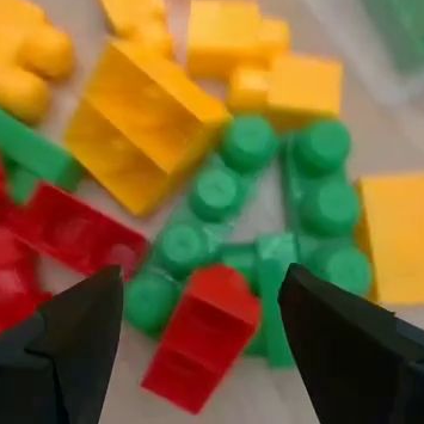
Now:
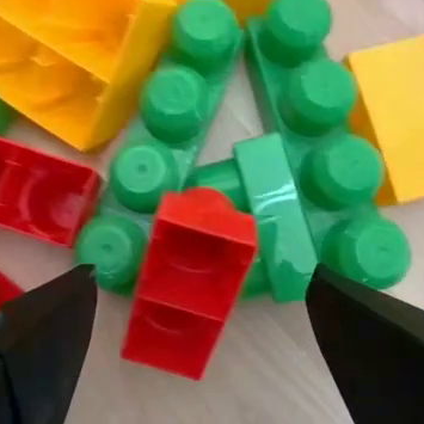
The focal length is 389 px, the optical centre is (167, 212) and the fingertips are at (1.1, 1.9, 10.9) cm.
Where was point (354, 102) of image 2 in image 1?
[357, 220]
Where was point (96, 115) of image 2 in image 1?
[153, 192]
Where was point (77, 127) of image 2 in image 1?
[136, 197]
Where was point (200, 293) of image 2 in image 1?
[210, 350]
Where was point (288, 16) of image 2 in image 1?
[316, 142]
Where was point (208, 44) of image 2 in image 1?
[249, 154]
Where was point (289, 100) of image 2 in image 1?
[306, 209]
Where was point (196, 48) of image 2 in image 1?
[239, 155]
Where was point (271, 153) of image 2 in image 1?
[284, 248]
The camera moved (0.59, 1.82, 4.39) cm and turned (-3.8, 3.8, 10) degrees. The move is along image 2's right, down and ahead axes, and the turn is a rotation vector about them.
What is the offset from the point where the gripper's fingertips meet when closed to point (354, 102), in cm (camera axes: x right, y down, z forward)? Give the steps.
Match in image 1: (357, 220)
Lens distortion: small
Without the rotation = (357, 220) rotated by (3.8, -3.8, -10) degrees = (323, 164)
Parallax in y = 164 − 102 = 62 px
Pixels from centre = 164 − 212 = -48 px
Depth = (focal length × move down − pixels from centre × move ahead) ÷ parallax = (389 × 1.82 − (-48) × 4.39) ÷ 62 = (707.98 − (-210.72)) ÷ 62 = 918.7 ÷ 62 = 14.8 cm
Right of the camera = (x − centre x) × depth ÷ focal length = (354 − 167) × 14.8 ÷ 389 = 7.1 cm
Down from the camera = (y − centre y) × depth ÷ focal length = (102 − 212) × 14.8 ÷ 389 = -4.2 cm
From the fingertips = (right, down, depth) − fingertips = (7.1, -4.2, 14.8) − (1.1, 1.9, 10.9) = (6.0, -6.1, 3.9) cm
Between the fingers? no
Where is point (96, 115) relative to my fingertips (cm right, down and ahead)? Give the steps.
Match in image 1: (153, 192)
Lens distortion: small
Without the rotation = (153, 192) rotated by (3.8, -3.8, -10) degrees = (121, 171)
Parallax in y = 171 − 115 = 56 px
Pixels from centre = 171 − 212 = -41 px
Depth = (focal length × move down − pixels from centre × move ahead) ÷ parallax = (389 × 1.82 − (-41) × 4.39) ÷ 56 = (707.98 − (-179.99)) ÷ 56 = 887.97 ÷ 56 = 15.9 cm
Right of the camera = (x − centre x) × depth ÷ focal length = (96 − 167) × 15.9 ÷ 389 = -2.9 cm
Down from the camera = (y − centre y) × depth ÷ focal length = (115 − 212) × 15.9 ÷ 389 = -4.0 cm
From the fingertips = (right, down, depth) − fingertips = (-2.9, -4.0, 15.9) − (1.1, 1.9, 10.9) = (-4.0, -5.9, 5.0) cm
Between the fingers? no
